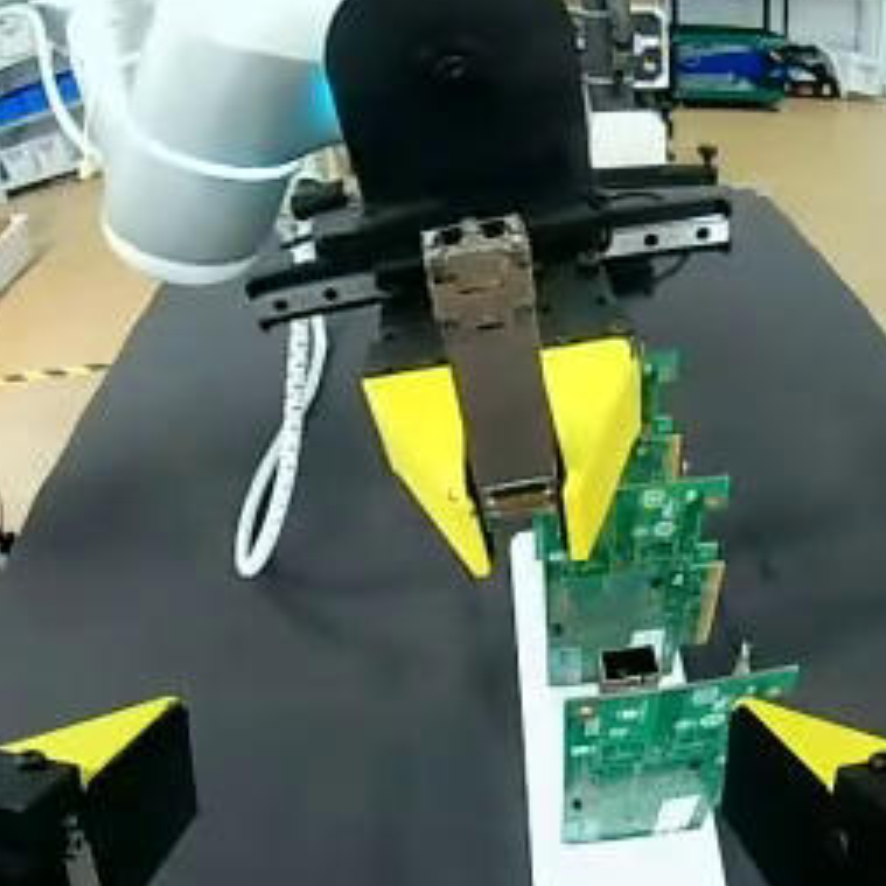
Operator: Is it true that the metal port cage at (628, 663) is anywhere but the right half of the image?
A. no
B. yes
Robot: A. no
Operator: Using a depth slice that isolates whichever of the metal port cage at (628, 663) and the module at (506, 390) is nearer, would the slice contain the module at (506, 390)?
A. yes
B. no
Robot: A. yes
